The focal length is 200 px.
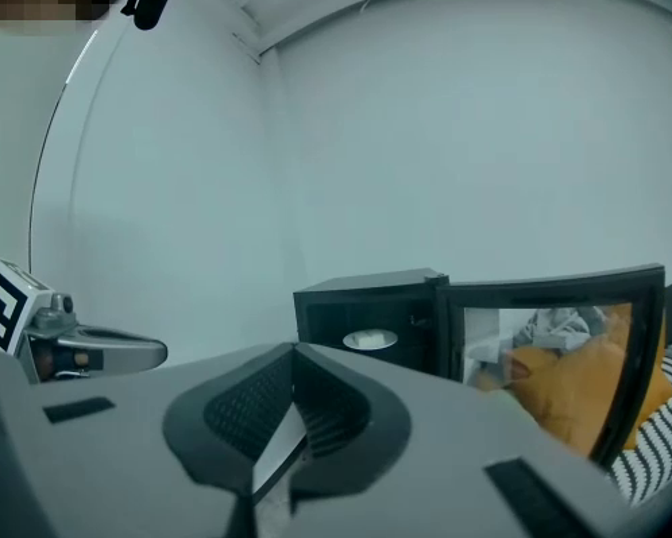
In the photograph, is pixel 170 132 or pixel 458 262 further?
pixel 458 262

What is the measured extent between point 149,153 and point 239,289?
2.037ft

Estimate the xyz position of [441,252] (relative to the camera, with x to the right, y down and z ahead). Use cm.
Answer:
(45.5, -6.2, 84.6)

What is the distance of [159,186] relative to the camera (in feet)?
1.574

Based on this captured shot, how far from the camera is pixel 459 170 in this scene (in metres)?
0.781

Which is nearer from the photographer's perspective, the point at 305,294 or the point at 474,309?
the point at 474,309

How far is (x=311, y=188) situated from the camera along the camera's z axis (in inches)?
40.46

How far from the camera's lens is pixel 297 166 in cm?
103.9

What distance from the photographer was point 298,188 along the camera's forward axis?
41.20 inches

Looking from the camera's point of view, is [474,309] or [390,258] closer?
[474,309]

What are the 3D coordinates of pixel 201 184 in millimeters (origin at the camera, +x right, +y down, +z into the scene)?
(-514, -326, 637)

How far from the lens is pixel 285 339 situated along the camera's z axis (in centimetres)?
103.1

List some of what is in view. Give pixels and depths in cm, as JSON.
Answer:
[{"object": "plate", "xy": [371, 340], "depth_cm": 55.8}]

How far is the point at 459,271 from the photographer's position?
2.711ft

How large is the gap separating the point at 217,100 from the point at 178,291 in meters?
0.932

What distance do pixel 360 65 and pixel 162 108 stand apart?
107.6 cm

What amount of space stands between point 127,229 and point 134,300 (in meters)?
0.205

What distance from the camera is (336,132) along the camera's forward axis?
3.118ft
